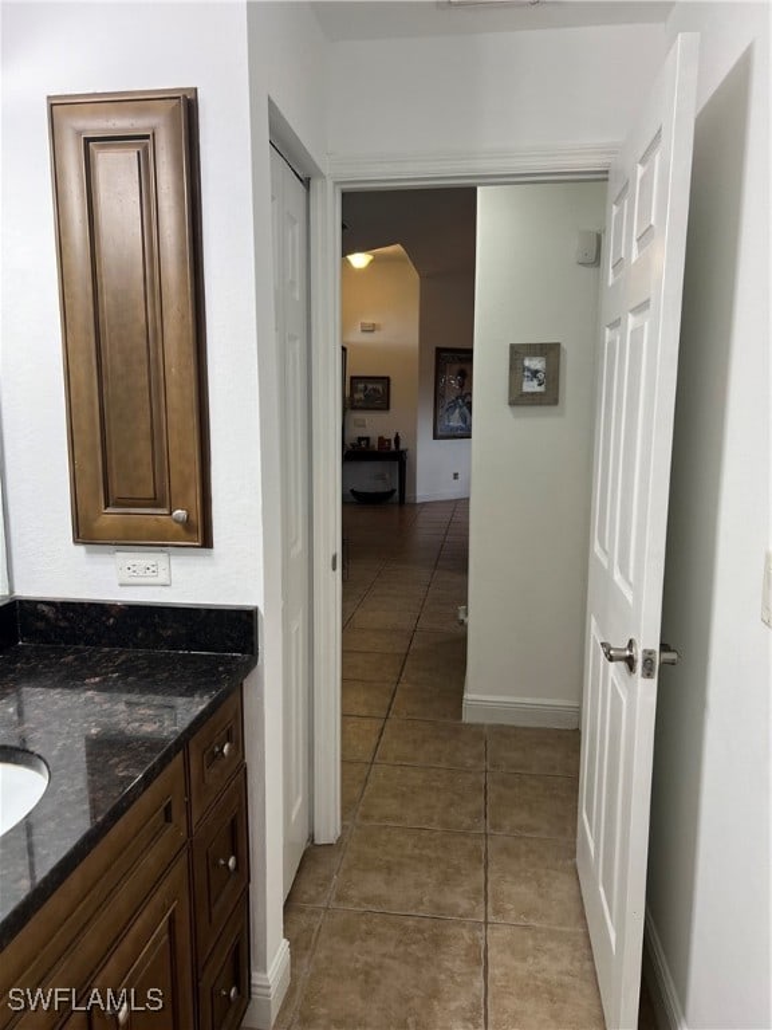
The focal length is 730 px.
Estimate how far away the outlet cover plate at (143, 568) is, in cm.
161.2
